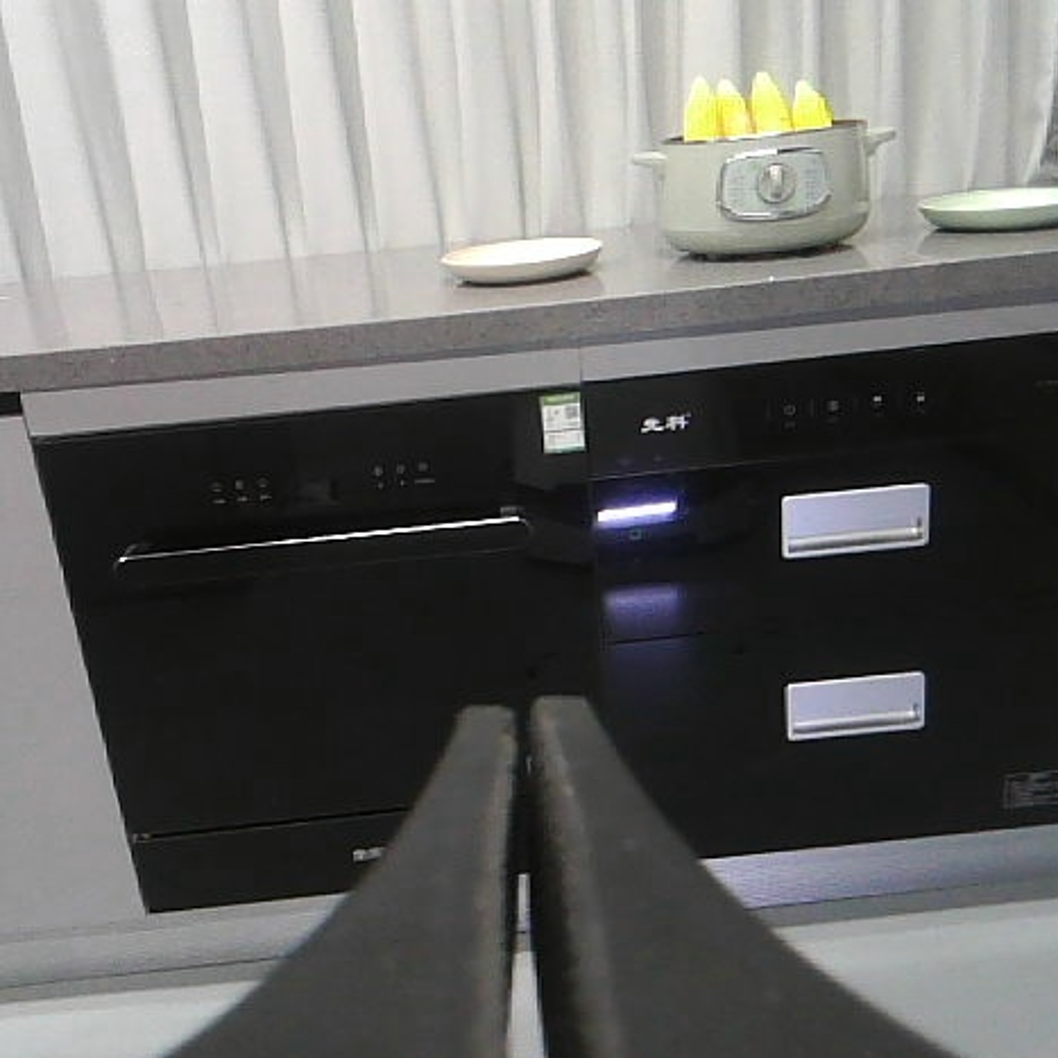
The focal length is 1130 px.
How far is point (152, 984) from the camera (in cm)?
143.3
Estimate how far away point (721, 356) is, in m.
1.191
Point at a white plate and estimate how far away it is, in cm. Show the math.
Position in the image: (476, 266)
Edge pixels: (442, 260), (594, 260)
Size in the image = 594 - 442 = 152 px
Actual size ≈ 18.6 cm
Depth = focal length × actual size / size in the image = 1130 × 18.6 / 152 = 138.3 cm
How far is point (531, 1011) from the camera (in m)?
1.343
